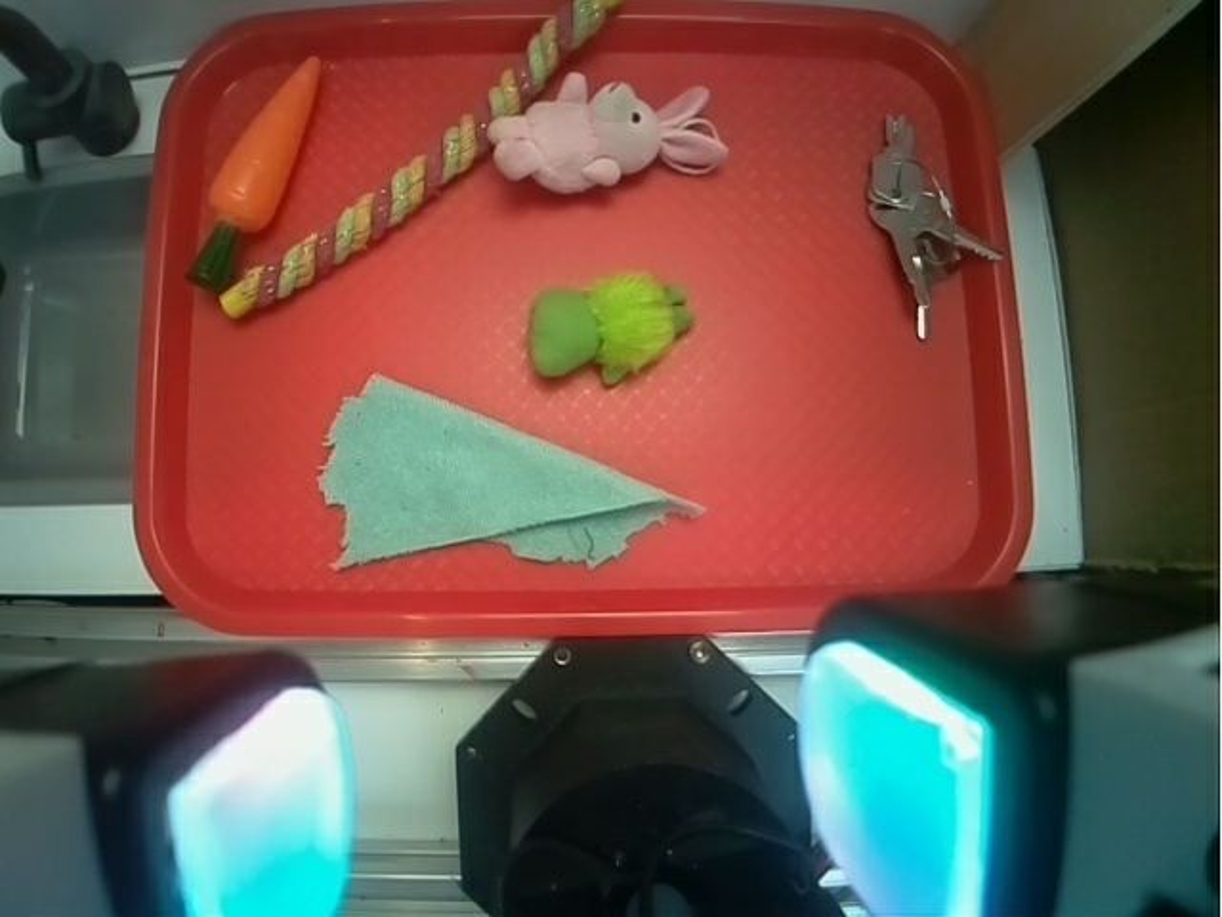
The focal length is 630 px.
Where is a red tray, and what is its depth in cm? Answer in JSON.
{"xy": [854, 459], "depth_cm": 29.8}
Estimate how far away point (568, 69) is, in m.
0.311
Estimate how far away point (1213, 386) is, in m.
0.232
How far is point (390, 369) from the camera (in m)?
0.296
